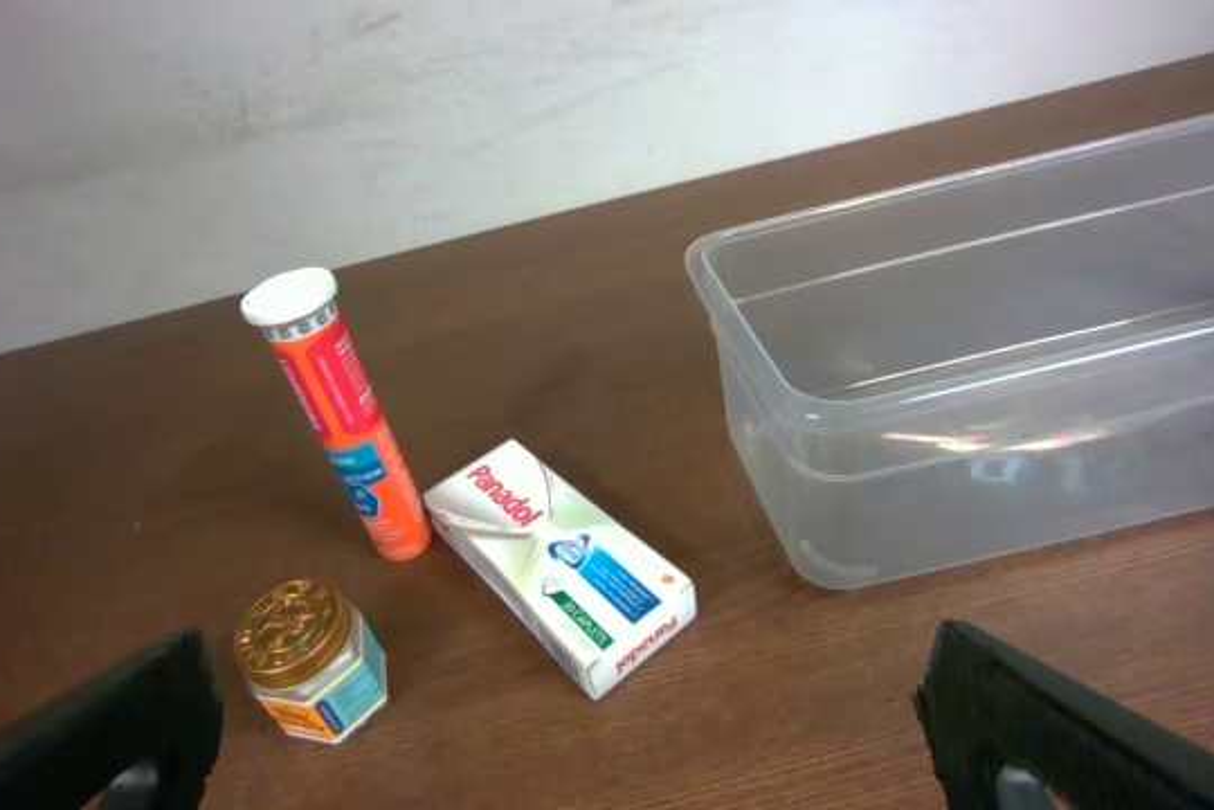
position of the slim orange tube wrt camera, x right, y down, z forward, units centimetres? (-10.1, -3.6, 25.6)
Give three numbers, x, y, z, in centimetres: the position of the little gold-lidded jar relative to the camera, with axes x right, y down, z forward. (-9.0, 8.1, 24.3)
